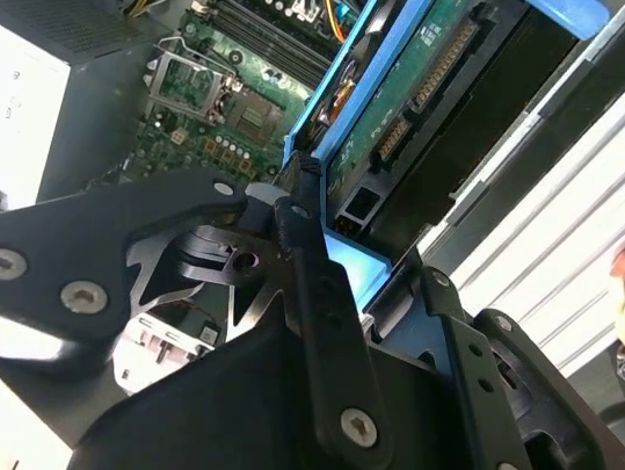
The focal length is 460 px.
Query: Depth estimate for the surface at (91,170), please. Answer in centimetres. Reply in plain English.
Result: Along the camera's viewing axis, the surface at (91,170) is 38.8cm out.
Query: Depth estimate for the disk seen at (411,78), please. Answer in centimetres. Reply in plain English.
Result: Along the camera's viewing axis, the disk seen at (411,78) is 11.8cm out.
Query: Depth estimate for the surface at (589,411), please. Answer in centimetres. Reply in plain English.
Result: Along the camera's viewing axis, the surface at (589,411) is 9.8cm out.
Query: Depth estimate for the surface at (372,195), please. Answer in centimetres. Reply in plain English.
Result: Along the camera's viewing axis, the surface at (372,195) is 12.7cm out.
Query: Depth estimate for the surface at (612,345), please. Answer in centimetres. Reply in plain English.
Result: Along the camera's viewing axis, the surface at (612,345) is 52.5cm out.
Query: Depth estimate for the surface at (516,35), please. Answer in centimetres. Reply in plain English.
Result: Along the camera's viewing axis, the surface at (516,35) is 10.4cm out.
